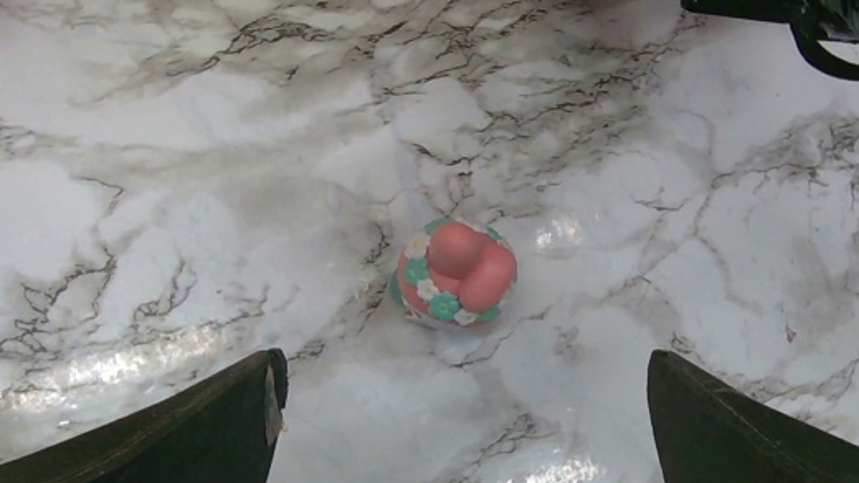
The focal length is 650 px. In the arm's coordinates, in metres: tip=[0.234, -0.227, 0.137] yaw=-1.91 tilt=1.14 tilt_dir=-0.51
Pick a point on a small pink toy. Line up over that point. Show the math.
Small pink toy: pixel (456, 275)
Going straight down, the gripper lands at: (372, 400)
Offset right in the picture ≈ 0.017 m
Offset up in the picture ≈ 0.039 m
Picture right, in the arm's axes = (cos(yaw), sin(yaw)) = (cos(-1.91), sin(-1.91)) = (-0.333, -0.943)
Picture up, in the arm's axes = (-sin(yaw), cos(yaw)) = (0.943, -0.333)
Move = offset right × picture right + offset up × picture up = 0.017 × (-0.333, -0.943) + 0.039 × (0.943, -0.333) = (0.031, -0.029) m
Target = tip + move = (0.234, -0.227) + (0.031, -0.029) = (0.265, -0.256) m
Distance to move = √(0.031² + (-0.029)²) = 0.042 m
Lined up already (within 0.02 m)? 0.042 ≥ 0.02, so no
